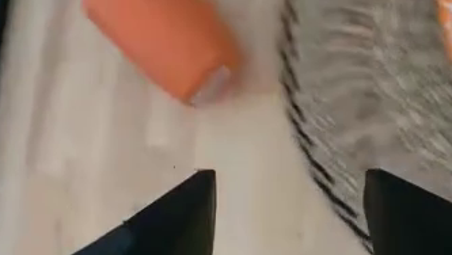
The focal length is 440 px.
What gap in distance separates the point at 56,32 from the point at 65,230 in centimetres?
18.2

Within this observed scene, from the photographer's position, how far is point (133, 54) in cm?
30.2

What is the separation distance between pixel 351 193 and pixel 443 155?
2.38 inches

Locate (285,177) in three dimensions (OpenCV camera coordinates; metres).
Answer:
(0.042, 0.034, 0.302)

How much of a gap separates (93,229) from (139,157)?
0.235 ft

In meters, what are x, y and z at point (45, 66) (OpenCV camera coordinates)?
(-0.168, -0.057, 0.418)

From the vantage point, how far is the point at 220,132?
12.95 inches

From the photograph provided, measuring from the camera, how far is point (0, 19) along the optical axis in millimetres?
446

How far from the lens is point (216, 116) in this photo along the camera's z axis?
1.091 feet

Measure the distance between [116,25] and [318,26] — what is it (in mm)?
138

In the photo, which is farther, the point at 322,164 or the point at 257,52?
the point at 257,52

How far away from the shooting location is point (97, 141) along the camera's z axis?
379 mm

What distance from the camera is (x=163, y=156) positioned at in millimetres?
348

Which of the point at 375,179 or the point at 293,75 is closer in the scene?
the point at 375,179

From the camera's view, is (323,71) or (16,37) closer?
(323,71)

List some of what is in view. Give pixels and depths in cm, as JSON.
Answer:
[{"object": "cup", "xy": [159, 20], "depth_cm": 28.8}]

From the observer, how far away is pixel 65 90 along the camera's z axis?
1.324 feet

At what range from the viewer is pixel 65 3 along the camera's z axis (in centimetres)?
41.9
